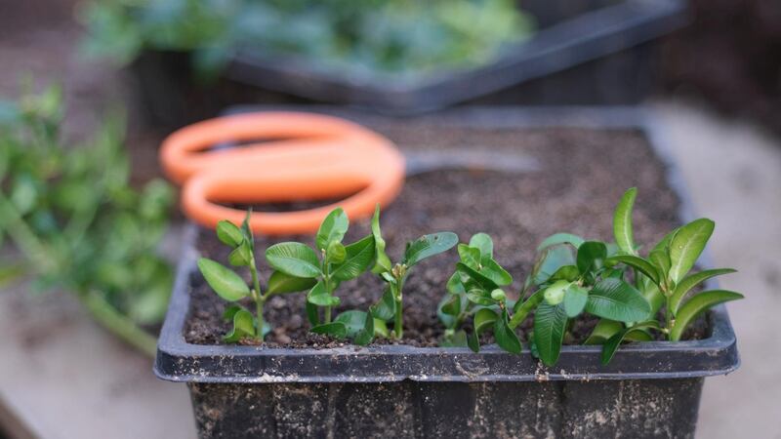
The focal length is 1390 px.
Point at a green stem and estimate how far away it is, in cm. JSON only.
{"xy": [257, 297], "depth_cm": 49.9}
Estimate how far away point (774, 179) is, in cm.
83.3
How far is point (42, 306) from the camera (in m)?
0.70
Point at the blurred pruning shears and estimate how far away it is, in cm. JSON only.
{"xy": [292, 168], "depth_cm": 61.7}
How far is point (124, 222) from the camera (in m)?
0.67
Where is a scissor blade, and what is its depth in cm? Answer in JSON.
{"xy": [469, 161], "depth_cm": 65.1}
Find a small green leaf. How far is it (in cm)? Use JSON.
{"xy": [699, 308], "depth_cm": 48.5}
